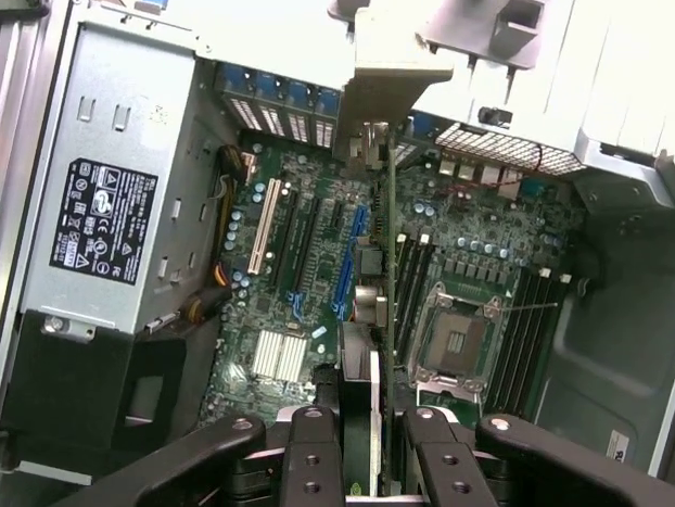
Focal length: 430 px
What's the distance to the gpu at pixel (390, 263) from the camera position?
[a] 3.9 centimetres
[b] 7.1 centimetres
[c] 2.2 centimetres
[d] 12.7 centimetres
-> [d]
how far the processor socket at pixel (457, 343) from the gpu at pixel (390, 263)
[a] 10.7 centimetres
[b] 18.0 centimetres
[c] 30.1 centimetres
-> [c]
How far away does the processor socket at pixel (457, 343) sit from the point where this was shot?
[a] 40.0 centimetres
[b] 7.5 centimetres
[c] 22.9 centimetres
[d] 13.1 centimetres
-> [a]
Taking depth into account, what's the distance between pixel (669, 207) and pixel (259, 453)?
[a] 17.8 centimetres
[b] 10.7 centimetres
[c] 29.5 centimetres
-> [c]
